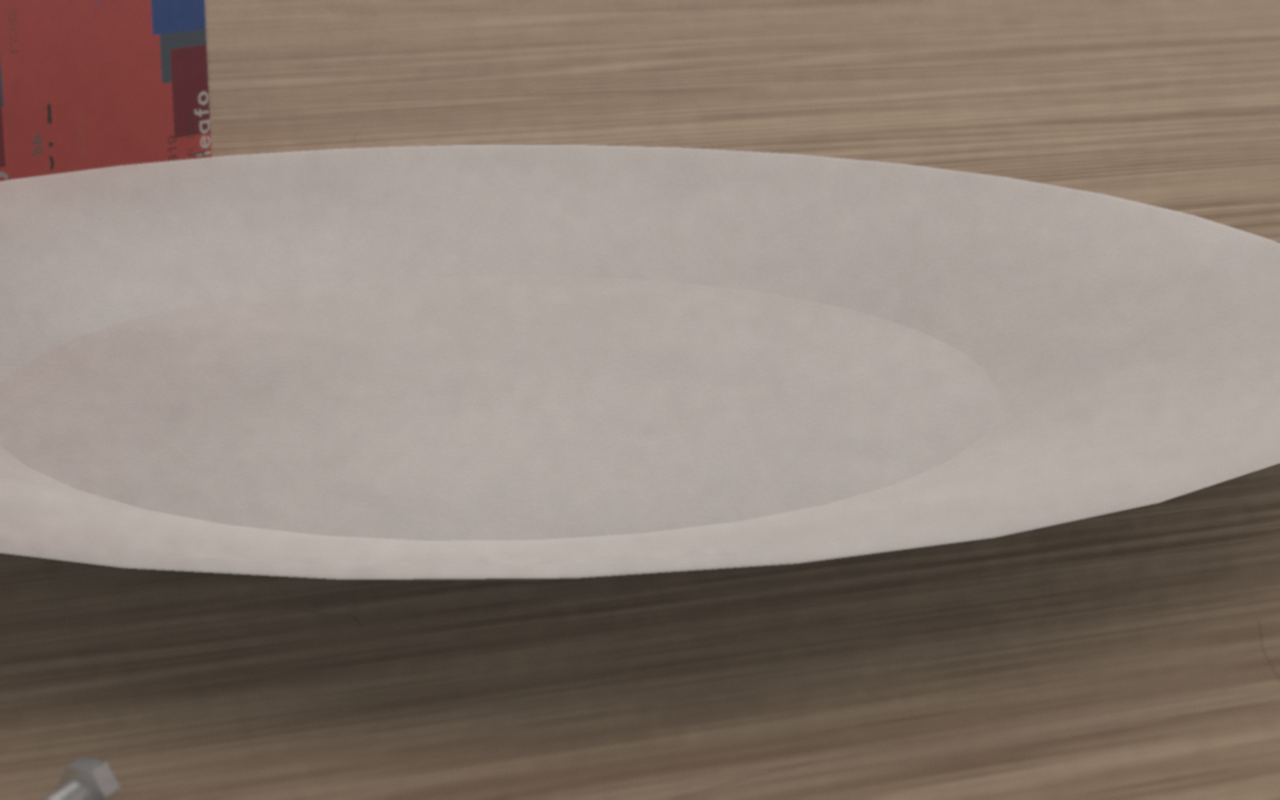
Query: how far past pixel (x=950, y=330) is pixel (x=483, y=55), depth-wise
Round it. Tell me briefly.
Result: Around 14 in deeper.
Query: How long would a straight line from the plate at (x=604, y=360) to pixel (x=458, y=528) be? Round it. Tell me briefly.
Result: Looks like 3 in.
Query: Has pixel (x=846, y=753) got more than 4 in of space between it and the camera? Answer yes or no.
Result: Yes
